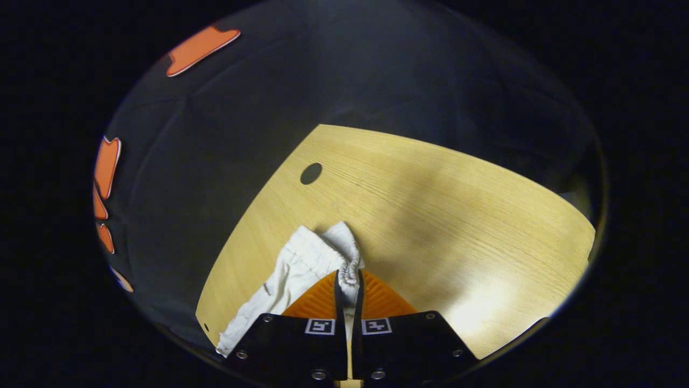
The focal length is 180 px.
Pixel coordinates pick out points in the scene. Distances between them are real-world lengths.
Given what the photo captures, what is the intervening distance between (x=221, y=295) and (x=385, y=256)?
0.466 metres

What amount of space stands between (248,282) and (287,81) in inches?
21.25

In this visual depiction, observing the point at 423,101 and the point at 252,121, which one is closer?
the point at 252,121

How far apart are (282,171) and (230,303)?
16.74 inches

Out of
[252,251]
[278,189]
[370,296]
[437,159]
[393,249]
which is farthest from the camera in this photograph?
[278,189]

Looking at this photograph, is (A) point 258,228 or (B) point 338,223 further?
(A) point 258,228

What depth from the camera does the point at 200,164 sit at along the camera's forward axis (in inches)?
11.18

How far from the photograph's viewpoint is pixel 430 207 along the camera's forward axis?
193mm

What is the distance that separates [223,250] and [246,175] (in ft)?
0.903

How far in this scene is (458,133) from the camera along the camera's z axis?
0.477m

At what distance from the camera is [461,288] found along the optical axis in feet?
0.404

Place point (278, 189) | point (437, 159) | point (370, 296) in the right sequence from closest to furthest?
point (370, 296) < point (437, 159) < point (278, 189)

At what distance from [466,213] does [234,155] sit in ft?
1.542

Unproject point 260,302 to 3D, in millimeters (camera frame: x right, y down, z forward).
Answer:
(-143, 197, 211)

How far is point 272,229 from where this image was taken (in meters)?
0.326

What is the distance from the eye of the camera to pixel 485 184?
0.543 feet

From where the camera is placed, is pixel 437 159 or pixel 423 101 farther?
pixel 423 101

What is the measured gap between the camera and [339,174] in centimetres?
31.4

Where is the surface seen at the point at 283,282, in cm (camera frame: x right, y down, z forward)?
(-9.2, 14.2, 21.5)

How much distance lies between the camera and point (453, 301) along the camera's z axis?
0.118 metres

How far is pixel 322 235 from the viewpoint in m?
0.233

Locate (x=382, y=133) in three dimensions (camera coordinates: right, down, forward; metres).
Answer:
(0.076, -0.152, 0.327)

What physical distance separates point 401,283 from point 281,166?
0.442 m
